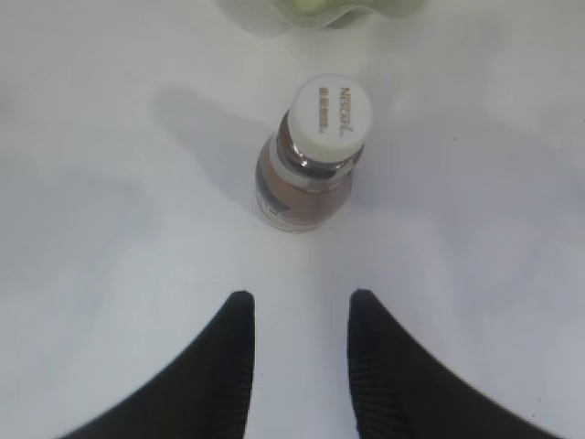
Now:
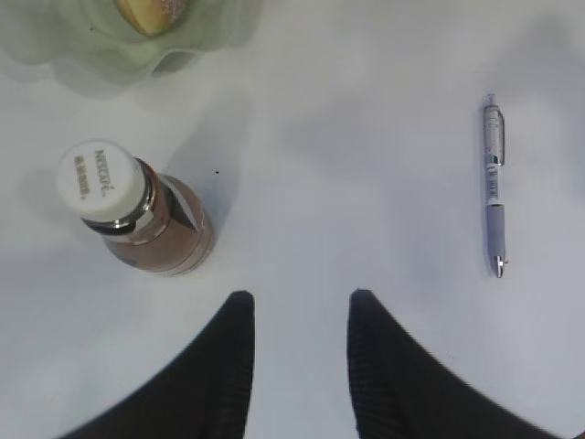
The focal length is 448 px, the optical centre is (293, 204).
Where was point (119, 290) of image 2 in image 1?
[229, 228]
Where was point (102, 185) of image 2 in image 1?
[342, 124]
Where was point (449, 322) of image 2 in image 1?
[543, 361]
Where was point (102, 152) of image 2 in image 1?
[348, 90]
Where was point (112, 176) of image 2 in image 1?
[353, 118]
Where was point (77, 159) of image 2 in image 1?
[322, 90]
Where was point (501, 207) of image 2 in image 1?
out of view
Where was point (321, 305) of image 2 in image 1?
[420, 304]
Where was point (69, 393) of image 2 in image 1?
[157, 312]
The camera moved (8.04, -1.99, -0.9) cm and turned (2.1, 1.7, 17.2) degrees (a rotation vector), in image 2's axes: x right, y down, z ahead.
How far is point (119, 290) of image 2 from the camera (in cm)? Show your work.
In image 1: (229, 228)
Lens distortion: small
Corrected for the turn = (229, 228) rotated by (-2.1, -1.7, -17.2) degrees = (228, 264)
Parallax in x = 228 − 119 = 109 px
Pixels from centre = 228 − 293 = -65 px
Depth = (focal length × move right − pixels from centre × move ahead) ÷ parallax = (448 × 8.04 − (-65) × (-0.9)) ÷ 109 = (3601.92 − 58.5) ÷ 109 = 3543.42 ÷ 109 = 32.5 cm
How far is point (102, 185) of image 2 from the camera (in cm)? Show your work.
In image 1: (342, 124)
Lens distortion: small
Corrected for the turn = (342, 124) rotated by (-2.1, -1.7, -17.2) degrees = (305, 132)
Parallax in x = 305 − 102 = 203 px
Pixels from centre = 305 − 293 = 12 px
Depth = (focal length × move right − pixels from centre × move ahead) ÷ parallax = (448 × 8.04 − 12 × (-0.9)) ÷ 203 = (3601.92 − (-10.8)) ÷ 203 = 3612.72 ÷ 203 = 17.8 cm
